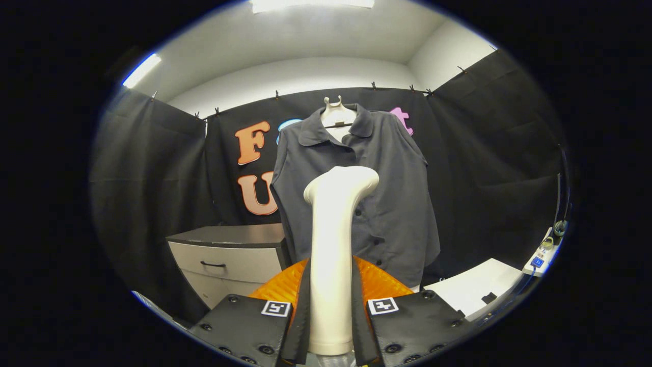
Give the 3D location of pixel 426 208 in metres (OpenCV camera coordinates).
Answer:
(0.272, 0.058, 0.414)

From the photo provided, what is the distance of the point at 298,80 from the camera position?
63.53 inches

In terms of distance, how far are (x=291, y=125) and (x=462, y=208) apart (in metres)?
1.352

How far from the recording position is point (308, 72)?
1.631 m

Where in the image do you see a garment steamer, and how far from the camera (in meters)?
(333, 229), 0.123 meters

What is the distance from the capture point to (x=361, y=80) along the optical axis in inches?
64.95

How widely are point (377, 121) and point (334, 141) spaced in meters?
0.182

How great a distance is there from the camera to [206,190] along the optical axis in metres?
1.053

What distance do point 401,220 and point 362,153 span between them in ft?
0.829

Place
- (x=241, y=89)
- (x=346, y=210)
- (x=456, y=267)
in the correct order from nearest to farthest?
(x=346, y=210) → (x=456, y=267) → (x=241, y=89)

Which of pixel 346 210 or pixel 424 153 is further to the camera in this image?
pixel 424 153

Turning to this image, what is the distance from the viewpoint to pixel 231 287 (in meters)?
0.436

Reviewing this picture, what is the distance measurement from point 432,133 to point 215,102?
2618 mm

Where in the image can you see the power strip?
[540, 254]

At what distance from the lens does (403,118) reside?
1146 mm

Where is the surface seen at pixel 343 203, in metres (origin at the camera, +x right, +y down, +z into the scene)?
(0.011, 0.012, 0.139)

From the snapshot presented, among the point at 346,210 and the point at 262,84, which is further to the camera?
the point at 262,84

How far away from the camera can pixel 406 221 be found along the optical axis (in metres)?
0.434

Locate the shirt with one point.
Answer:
(376, 204)

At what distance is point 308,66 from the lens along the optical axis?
1642 mm
